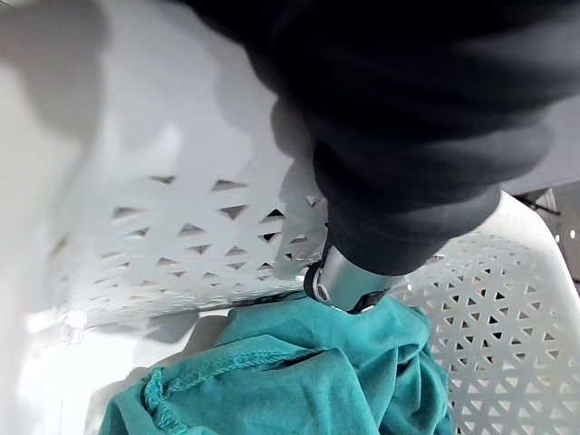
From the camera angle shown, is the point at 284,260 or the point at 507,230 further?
the point at 507,230

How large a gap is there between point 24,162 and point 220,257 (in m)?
0.06

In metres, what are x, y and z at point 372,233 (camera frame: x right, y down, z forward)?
(0.019, 0.002, 0.068)

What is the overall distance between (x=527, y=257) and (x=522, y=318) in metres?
0.04

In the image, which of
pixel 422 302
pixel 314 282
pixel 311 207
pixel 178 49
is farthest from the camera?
pixel 422 302

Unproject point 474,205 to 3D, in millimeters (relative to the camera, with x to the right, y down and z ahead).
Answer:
(40, -5, 62)

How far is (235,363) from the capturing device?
0.13 metres

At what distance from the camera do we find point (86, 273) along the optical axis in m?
0.08

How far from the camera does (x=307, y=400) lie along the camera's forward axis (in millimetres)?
125

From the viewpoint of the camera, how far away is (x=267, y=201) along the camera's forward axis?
7.5 centimetres

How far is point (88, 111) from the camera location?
0.05 metres

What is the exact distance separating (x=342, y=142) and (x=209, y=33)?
3.0cm

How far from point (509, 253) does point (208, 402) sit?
0.19m

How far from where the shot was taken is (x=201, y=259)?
9.5 cm

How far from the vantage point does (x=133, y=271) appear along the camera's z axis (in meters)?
0.09

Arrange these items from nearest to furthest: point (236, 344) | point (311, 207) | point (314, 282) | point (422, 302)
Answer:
point (311, 207), point (314, 282), point (236, 344), point (422, 302)

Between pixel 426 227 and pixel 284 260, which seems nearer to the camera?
pixel 426 227

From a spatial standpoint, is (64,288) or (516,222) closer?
(64,288)

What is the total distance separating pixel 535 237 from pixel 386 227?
0.480 feet

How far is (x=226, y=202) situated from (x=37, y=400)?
0.330 ft

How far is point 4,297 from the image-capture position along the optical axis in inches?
2.49

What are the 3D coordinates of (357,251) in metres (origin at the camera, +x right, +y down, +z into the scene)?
(0.017, 0.007, 0.075)

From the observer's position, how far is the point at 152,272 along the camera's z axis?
0.318 feet
